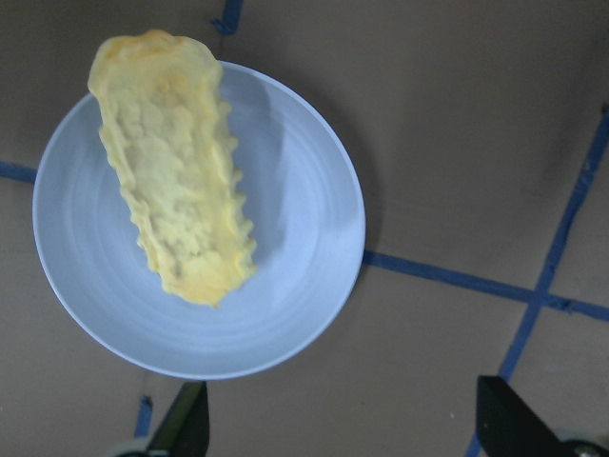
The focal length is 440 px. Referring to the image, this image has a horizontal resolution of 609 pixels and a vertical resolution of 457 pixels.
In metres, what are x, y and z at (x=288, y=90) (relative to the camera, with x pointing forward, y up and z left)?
(0.253, 0.079, 0.010)

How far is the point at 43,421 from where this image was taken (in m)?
0.326

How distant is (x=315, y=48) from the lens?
0.267 meters

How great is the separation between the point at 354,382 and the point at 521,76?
230 mm

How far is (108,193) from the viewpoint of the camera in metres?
0.280

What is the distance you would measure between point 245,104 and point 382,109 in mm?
84

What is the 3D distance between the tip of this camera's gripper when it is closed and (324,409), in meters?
0.179

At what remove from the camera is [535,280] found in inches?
11.78

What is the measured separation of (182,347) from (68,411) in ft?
0.349

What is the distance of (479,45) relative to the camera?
26.6 cm

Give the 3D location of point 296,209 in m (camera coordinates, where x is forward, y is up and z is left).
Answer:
(0.285, 0.012, 0.006)

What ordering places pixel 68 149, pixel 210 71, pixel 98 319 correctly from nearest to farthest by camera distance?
pixel 210 71
pixel 68 149
pixel 98 319

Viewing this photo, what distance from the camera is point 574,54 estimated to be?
26.7cm

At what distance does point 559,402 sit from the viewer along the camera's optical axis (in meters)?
0.320

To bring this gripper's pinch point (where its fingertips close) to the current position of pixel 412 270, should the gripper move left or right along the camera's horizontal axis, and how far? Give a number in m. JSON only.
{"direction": "right", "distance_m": 0.060}

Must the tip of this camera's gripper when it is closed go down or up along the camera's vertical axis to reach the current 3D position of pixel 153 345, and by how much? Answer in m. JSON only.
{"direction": "down", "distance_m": 0.021}

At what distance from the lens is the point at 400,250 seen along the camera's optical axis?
0.296 metres

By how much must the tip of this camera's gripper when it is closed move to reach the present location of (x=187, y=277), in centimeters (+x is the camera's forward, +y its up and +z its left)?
(9.4, 3.0, 8.0)

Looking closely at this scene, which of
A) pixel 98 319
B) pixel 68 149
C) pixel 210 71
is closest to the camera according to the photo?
pixel 210 71

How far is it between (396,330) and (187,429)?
8.28 inches

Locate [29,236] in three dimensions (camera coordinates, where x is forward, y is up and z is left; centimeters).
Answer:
(29.6, -0.5, 18.6)

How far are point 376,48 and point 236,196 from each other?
124 millimetres

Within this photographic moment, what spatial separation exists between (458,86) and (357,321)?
16.6 cm

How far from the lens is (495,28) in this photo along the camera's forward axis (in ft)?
0.865

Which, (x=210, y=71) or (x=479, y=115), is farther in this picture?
(x=479, y=115)

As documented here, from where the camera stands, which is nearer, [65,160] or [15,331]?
[65,160]

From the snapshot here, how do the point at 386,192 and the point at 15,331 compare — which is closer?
the point at 386,192
